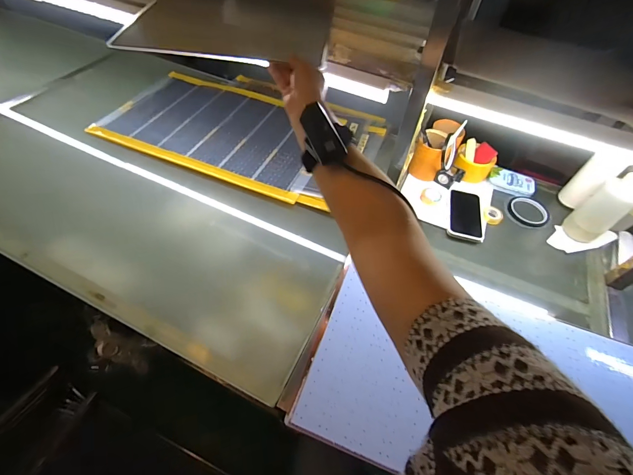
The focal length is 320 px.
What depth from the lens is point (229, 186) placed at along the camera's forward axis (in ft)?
2.596

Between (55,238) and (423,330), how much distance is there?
77.8cm

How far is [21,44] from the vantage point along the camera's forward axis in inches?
55.11

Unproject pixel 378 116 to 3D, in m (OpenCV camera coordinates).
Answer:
(0.189, -0.368, 0.976)

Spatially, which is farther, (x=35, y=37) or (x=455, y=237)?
(x=35, y=37)

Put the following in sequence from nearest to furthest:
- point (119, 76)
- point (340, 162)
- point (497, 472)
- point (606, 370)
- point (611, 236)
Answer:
point (497, 472) → point (340, 162) → point (606, 370) → point (611, 236) → point (119, 76)

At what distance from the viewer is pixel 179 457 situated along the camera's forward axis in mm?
752

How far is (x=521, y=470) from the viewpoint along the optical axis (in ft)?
0.564

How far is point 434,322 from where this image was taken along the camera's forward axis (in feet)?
0.855

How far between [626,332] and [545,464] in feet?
2.225

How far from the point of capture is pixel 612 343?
0.600 meters

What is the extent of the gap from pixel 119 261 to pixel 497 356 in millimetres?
740

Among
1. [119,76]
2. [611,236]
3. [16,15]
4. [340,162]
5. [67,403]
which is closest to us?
[340,162]

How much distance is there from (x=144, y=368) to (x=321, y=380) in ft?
1.282

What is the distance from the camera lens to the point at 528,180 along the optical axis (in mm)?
827

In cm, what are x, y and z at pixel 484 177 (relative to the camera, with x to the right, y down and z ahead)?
(44.0, -15.6, 83.7)

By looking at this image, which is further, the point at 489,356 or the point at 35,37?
the point at 35,37

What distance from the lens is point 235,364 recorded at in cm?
54.9

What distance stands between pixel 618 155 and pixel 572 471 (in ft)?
2.568

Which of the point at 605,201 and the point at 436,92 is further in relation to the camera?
the point at 605,201

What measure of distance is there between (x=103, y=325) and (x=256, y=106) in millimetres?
700

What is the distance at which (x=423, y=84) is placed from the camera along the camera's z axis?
53.2 cm

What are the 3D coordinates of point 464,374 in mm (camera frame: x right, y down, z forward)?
(103, 96, 224)
